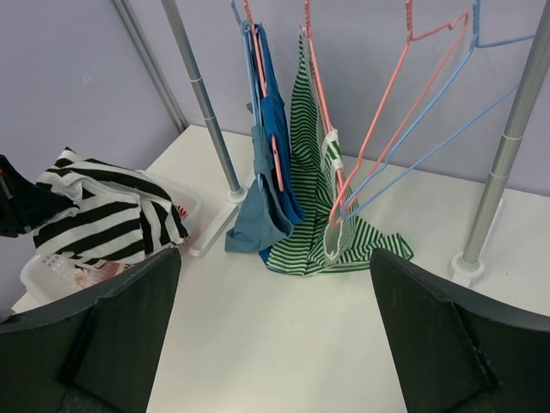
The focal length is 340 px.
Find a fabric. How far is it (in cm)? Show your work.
Position in the image: (123, 218)
Edges: (93, 266), (125, 170)
Apparent span = √((125 − 93)² + (266 − 170)²) = 101 px
Real span ≈ 15.9 cm
Distance from the camera = focal length × real span ÷ apparent span = 340 × 15.9 ÷ 101 = 53.5 cm
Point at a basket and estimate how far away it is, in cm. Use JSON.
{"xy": [48, 275], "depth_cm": 72.9}
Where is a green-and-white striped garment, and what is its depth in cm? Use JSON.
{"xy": [339, 244], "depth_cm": 47.9}
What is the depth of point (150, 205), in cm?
57.3
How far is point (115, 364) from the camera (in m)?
0.090
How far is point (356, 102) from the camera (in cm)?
74.9
